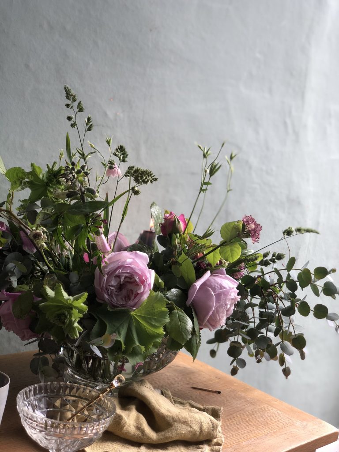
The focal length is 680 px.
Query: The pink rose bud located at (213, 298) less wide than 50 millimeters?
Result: Nope
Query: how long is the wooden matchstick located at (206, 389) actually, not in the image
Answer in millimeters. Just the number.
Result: 54
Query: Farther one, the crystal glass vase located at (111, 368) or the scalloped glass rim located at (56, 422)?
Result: crystal glass vase
